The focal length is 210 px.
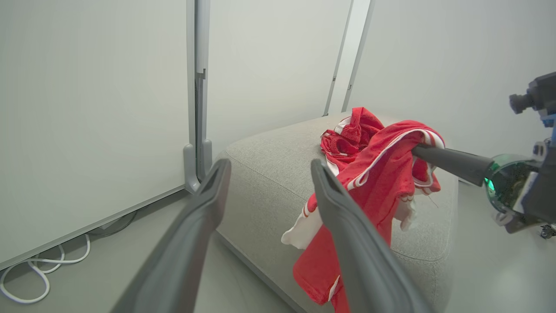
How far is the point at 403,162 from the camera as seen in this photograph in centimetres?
21.0

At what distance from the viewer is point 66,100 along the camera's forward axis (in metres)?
0.456

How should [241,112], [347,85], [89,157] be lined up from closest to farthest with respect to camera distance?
[89,157], [241,112], [347,85]

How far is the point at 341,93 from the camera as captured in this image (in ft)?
4.793

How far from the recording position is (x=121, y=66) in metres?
0.518

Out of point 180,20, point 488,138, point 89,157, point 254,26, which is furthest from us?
point 488,138

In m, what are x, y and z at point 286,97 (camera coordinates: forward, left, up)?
(1.134, -0.050, 0.278)

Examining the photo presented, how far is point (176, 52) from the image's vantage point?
61.6 centimetres

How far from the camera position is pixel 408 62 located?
117.7cm

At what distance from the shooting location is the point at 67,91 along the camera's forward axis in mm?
451

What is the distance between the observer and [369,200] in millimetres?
220

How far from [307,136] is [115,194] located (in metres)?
0.590

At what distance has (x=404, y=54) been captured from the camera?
3.866ft

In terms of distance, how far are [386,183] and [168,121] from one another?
65.8 centimetres

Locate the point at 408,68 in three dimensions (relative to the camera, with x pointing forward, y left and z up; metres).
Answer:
(1.183, -0.737, 0.456)

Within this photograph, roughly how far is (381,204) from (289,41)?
946mm

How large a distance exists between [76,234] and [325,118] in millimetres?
921

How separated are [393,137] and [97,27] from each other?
628 mm

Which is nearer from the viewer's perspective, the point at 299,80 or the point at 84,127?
the point at 84,127

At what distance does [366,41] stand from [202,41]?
1.049 meters

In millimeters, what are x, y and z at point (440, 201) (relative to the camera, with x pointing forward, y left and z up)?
(431, -336, -107)

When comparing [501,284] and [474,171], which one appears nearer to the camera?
[474,171]

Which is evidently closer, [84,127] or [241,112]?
[84,127]
